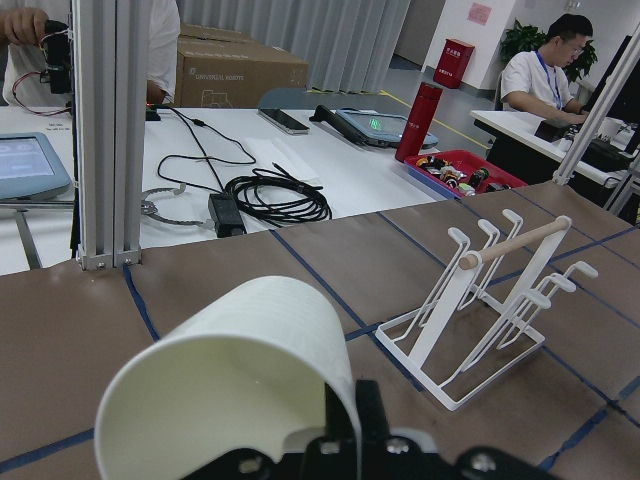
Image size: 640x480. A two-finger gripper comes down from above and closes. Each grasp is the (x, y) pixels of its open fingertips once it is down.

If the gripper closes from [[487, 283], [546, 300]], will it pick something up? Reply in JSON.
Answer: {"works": false, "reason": "misses"}

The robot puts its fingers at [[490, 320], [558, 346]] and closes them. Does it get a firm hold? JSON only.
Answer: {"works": false, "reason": "slips"}

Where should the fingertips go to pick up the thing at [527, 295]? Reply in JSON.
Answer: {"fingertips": [[499, 310], [530, 310]]}

